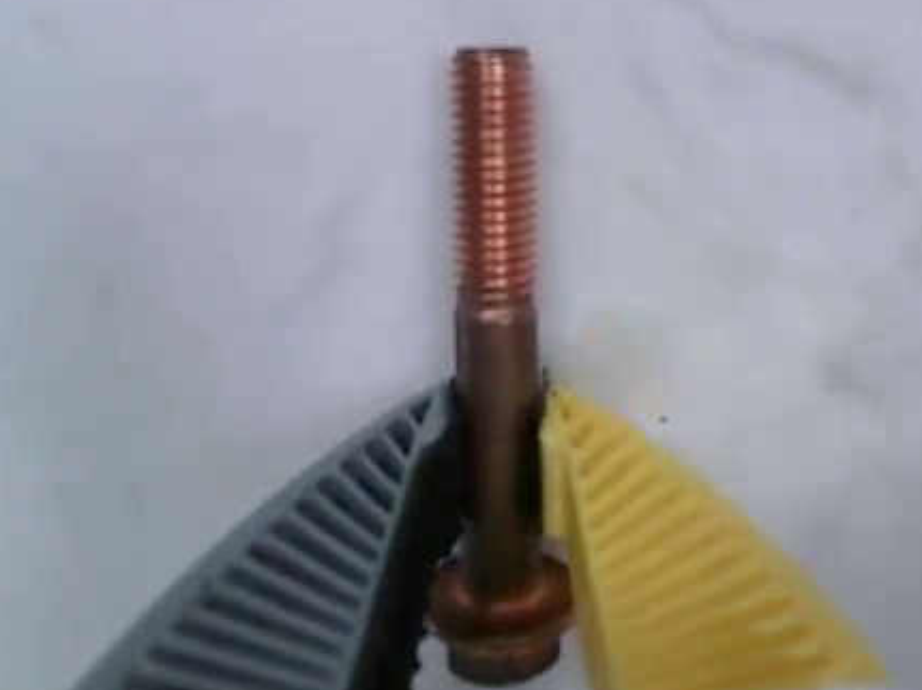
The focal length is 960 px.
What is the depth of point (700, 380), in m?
0.12
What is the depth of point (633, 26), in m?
0.11
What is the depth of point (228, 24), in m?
0.12
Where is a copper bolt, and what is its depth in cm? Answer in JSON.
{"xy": [502, 601], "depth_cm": 11.8}
